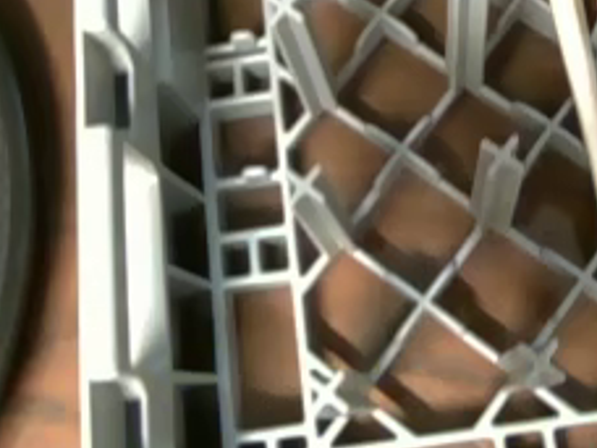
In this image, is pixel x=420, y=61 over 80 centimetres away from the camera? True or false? False
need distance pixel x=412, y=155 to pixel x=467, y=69 3.7 centimetres
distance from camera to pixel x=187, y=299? 30.1 centimetres
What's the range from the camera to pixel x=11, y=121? 34.0 centimetres
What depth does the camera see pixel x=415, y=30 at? 32.4 centimetres
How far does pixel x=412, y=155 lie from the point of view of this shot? 30.3 centimetres
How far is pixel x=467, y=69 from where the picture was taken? 29.6 centimetres
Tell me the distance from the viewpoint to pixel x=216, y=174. 31.1 centimetres
